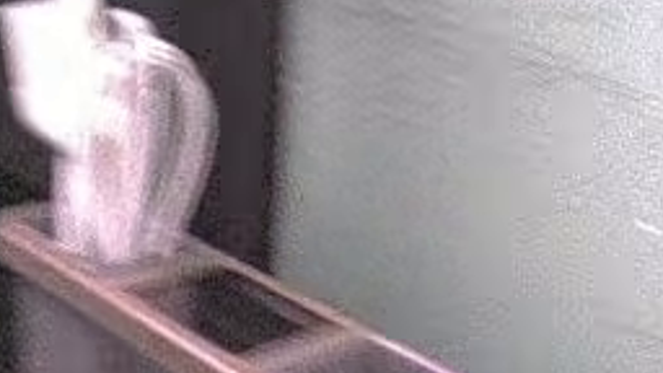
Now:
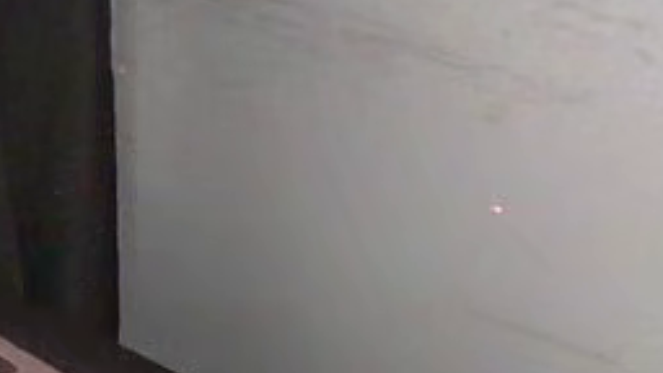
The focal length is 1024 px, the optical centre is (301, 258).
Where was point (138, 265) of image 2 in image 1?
[292, 264]
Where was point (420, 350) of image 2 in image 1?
[563, 357]
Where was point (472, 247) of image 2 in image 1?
[620, 262]
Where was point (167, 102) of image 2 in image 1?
[332, 115]
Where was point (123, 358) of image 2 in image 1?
hidden
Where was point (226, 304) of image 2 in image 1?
[375, 304]
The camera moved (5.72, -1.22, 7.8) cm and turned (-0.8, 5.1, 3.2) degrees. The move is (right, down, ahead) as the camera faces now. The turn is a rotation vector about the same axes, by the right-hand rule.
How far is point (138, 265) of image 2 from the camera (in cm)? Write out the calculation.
Same point in image 1: (292, 264)
Lens distortion: small
With the camera's turn undone = (292, 264) rotated by (0.8, -5.1, -3.2) degrees = (201, 253)
Shift in x = 201 - 138 = 63 px
Pixels from centre = 201 - 301 = -100 px
Depth = (focal length * move right - pixels from centre * move ahead) / shift = (1024 * 5.72 - (-100) * 7.8) / 63 = (5857.28 - (-780)) / 63 = 6637.28 / 63 = 105.4 cm
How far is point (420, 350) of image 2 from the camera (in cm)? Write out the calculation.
Same point in image 1: (563, 357)
Lens distortion: small
With the camera's turn undone = (563, 357) rotated by (0.8, -5.1, -3.2) degrees = (472, 329)
Shift in x = 472 - 420 = 52 px
Pixels from centre = 472 - 301 = 171 px
Depth = (focal length * move right - pixels from centre * move ahead) / shift = (1024 * 5.72 - 171 * 7.8) / 52 = (5857.28 - 1333.8) / 52 = 4523.48 / 52 = 87.0 cm
